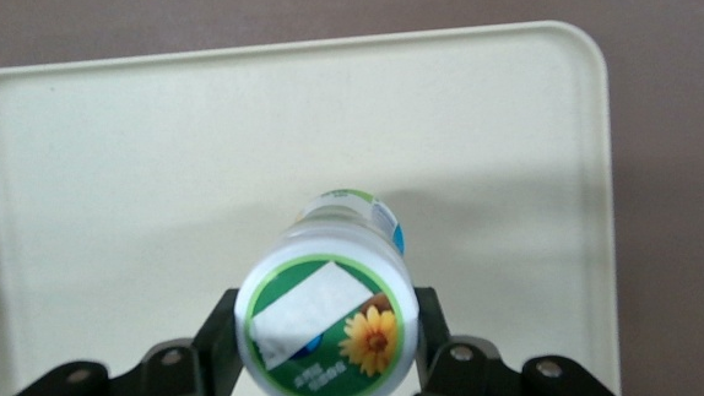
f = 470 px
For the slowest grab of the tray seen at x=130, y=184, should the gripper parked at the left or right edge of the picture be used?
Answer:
Right
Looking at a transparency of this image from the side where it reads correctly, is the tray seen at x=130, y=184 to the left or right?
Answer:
Left
